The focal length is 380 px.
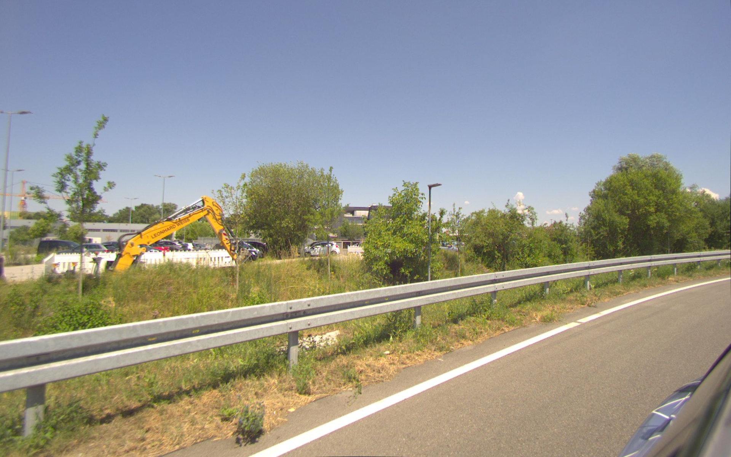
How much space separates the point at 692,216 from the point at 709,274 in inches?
1249

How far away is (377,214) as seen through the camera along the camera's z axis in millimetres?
17381

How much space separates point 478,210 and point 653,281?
13.5 meters

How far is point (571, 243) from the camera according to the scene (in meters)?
29.0

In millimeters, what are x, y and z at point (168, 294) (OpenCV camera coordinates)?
(-5648, 2004, 11123)

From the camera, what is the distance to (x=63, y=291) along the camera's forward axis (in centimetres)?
888

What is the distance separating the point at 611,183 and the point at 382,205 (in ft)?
105

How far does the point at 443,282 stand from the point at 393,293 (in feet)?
10.9

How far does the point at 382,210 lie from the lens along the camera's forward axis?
18.3m

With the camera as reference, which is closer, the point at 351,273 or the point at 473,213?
the point at 351,273

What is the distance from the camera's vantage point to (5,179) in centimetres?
2559

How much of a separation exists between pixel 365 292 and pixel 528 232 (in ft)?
43.6

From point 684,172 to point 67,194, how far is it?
48.4 meters

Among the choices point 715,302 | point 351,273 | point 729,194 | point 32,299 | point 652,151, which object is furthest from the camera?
point 729,194

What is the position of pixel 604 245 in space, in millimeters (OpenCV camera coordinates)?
(21983, 1872, 34107)

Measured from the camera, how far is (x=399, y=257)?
16.6 metres

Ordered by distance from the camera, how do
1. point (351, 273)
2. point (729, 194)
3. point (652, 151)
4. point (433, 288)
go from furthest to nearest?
point (729, 194) → point (652, 151) → point (433, 288) → point (351, 273)

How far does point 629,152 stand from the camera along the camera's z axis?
39.9 metres

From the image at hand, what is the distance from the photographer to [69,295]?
965cm

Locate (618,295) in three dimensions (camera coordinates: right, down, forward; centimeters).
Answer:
(576, 153, 846)

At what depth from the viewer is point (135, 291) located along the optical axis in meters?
10.9

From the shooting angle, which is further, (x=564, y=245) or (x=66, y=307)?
(x=564, y=245)

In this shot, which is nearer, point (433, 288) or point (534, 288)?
point (534, 288)
